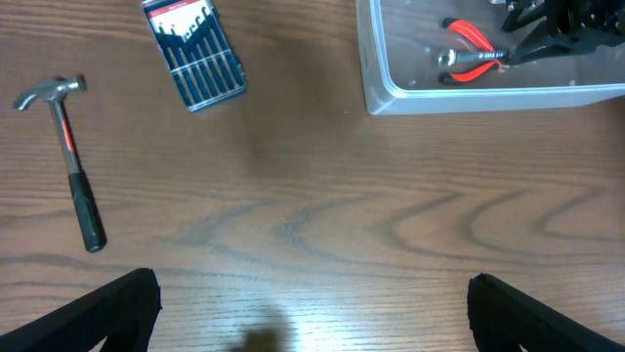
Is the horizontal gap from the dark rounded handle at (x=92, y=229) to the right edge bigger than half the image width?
Yes.
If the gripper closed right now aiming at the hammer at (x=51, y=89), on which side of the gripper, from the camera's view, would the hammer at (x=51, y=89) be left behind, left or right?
Left.
